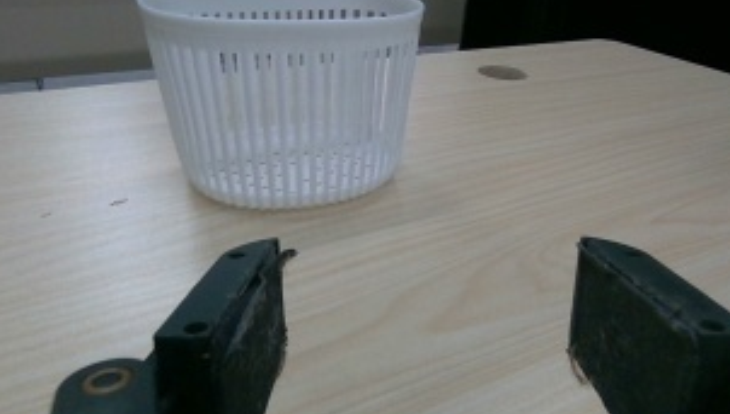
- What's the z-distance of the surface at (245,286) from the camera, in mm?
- 84 mm
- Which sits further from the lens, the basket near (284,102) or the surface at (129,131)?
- the surface at (129,131)
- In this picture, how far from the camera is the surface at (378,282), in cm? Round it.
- 23 cm
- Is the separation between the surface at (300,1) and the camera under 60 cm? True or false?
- true
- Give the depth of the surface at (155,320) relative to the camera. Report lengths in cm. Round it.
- 20 cm
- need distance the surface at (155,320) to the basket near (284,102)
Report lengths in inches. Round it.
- 4 in
